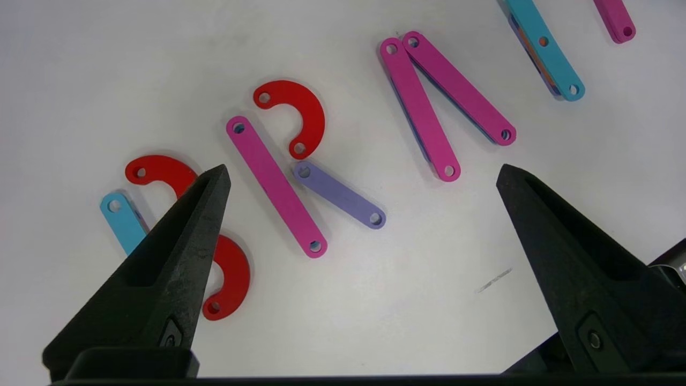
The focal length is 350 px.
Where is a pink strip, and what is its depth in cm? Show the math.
Location: (241, 133)
Endpoints: (232, 118), (321, 255)
Size in pixels = √((321 - 232)² + (255 - 118)²) = 163 px
True size ≈ 13.1 cm
Depth = focal length · true size / size in pixels = 350 · 13.1 / 163 = 28.1 cm
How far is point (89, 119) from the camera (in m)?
0.27
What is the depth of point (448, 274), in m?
0.30
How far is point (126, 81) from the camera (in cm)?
27.7
